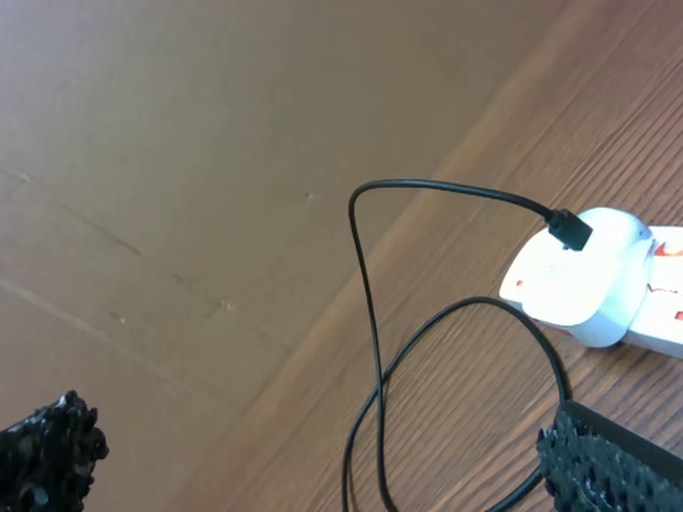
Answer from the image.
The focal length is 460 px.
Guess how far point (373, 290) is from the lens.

Somewhere near 579 millimeters.

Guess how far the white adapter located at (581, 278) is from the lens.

Somewhere near 244 millimeters.

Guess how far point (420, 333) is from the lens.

Somewhere near 438 millimeters.

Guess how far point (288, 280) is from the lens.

Somewhere near 651 millimeters.

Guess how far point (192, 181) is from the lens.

Somewhere near 592 millimeters.

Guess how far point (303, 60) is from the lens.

Somewhere near 570 millimeters.

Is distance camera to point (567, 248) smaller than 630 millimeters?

Yes

